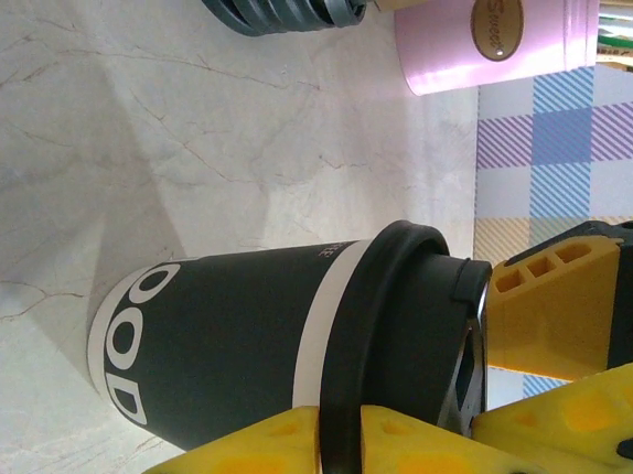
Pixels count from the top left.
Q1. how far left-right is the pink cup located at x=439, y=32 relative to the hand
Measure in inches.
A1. 3.6 inches to the right, more or less.

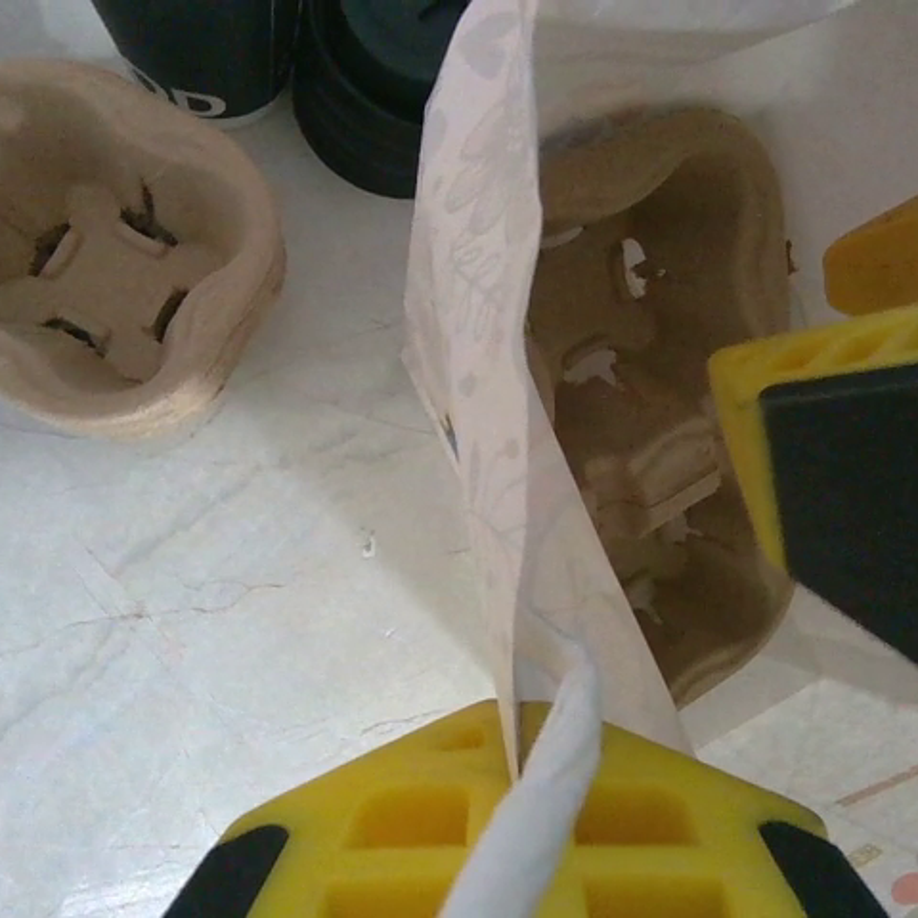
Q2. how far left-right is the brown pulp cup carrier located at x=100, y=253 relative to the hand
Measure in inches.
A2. 5.8 inches to the left, more or less.

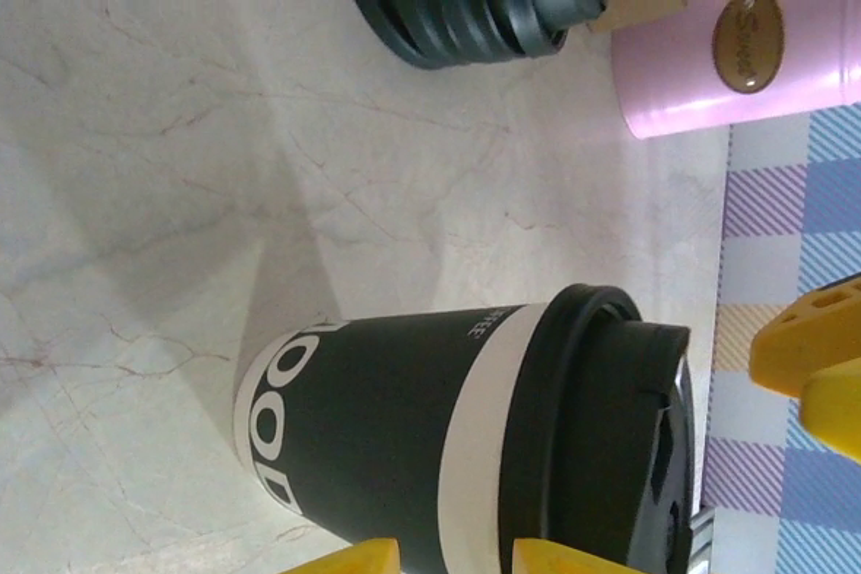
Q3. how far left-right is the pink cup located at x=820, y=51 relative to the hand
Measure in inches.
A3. 8.5 inches to the right, more or less.

